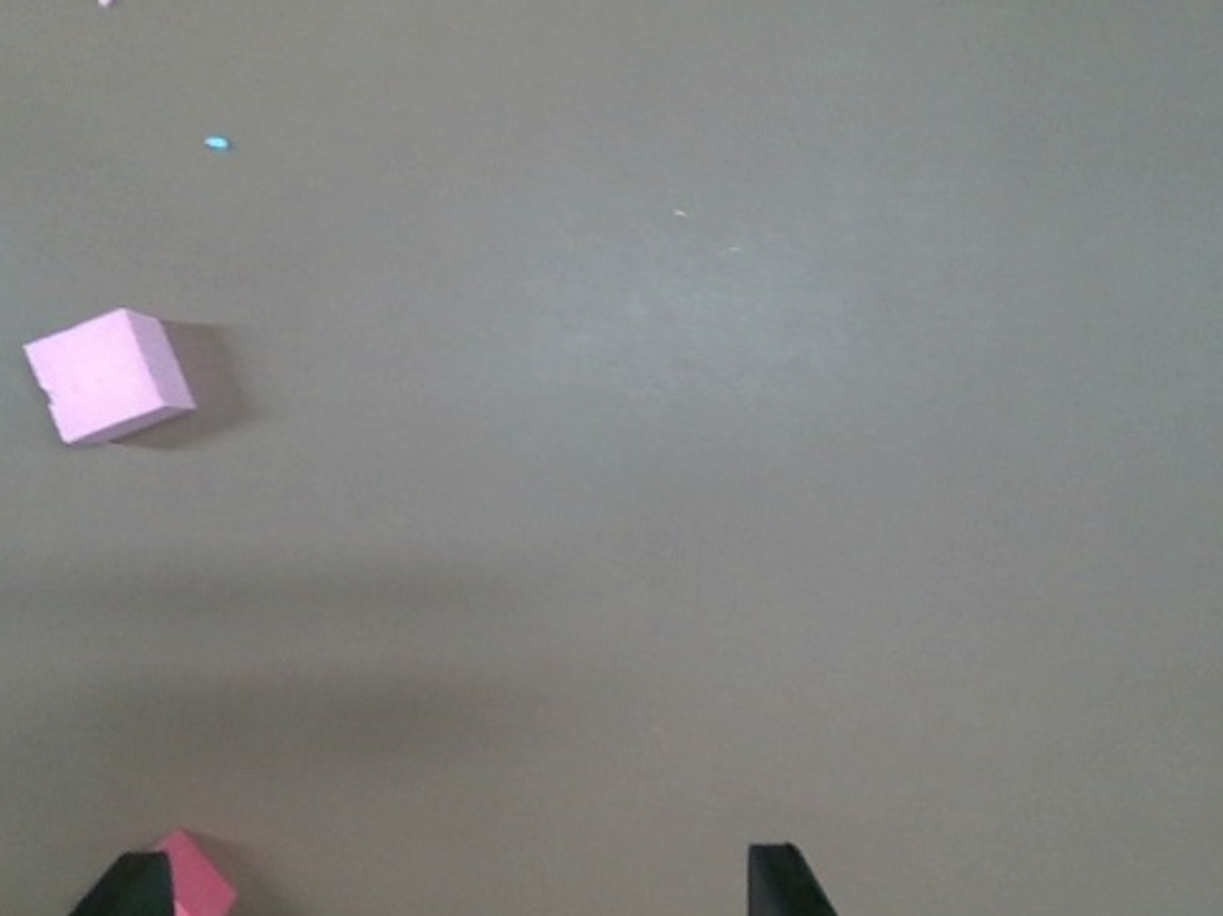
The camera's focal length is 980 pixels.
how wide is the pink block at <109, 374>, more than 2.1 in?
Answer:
Yes.
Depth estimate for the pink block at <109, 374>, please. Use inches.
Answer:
Roughly 21.7 in.
